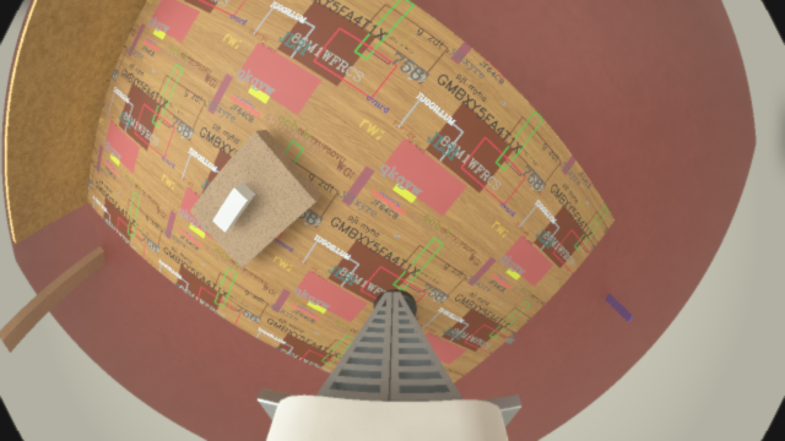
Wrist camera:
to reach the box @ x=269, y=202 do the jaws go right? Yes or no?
No.

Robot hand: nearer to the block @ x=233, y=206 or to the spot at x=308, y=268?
The block @ x=233, y=206.

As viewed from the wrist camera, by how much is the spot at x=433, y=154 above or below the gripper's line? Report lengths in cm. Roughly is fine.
3 cm up.

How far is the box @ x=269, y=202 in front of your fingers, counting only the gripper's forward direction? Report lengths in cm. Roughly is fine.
25 cm.

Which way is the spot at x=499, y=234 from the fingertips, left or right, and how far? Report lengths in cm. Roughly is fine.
20 cm right.

